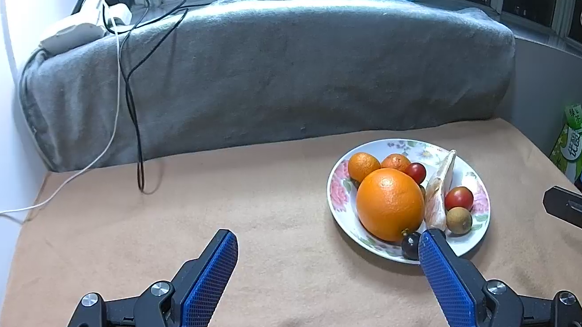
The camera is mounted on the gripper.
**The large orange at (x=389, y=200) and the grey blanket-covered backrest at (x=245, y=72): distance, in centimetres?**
22 cm

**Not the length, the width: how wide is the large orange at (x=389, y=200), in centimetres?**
7 cm

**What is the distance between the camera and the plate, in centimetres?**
29 cm

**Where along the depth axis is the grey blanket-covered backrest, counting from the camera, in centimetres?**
31 cm

